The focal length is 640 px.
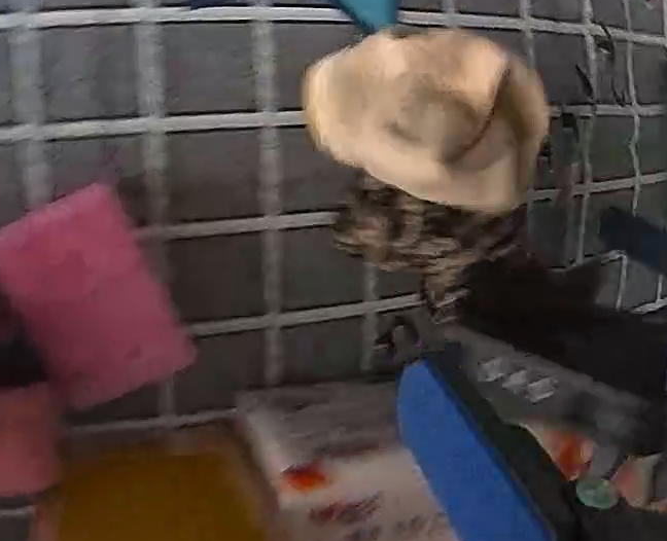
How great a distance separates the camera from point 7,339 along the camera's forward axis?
0.591 feet

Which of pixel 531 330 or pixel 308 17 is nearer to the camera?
pixel 531 330

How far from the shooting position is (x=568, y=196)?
1.013 feet

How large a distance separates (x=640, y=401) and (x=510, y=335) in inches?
2.09

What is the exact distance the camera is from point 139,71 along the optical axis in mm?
210

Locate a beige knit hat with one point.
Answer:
(431,118)

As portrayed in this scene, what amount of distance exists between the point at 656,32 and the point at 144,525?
35.5 cm

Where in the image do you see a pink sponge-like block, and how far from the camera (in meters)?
(91, 294), 0.199 meters

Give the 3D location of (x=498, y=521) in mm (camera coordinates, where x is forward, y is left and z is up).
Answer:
(85, -26, -36)

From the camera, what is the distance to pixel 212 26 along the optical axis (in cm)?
21.7

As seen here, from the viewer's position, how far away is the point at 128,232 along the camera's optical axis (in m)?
0.202

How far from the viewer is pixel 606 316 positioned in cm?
20.2

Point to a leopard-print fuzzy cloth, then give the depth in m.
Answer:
[435,244], 0.236 m

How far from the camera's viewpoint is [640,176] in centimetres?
33.2

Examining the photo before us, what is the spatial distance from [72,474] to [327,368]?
114 millimetres

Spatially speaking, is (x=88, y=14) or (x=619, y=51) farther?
(x=619, y=51)

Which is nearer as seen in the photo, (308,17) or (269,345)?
(308,17)

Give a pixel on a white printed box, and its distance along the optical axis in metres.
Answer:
[364,505], 0.218 metres

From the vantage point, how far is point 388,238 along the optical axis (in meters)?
0.241

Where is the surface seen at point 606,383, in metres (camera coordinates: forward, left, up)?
(0.175, -0.083, -0.035)

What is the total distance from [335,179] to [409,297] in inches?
2.54
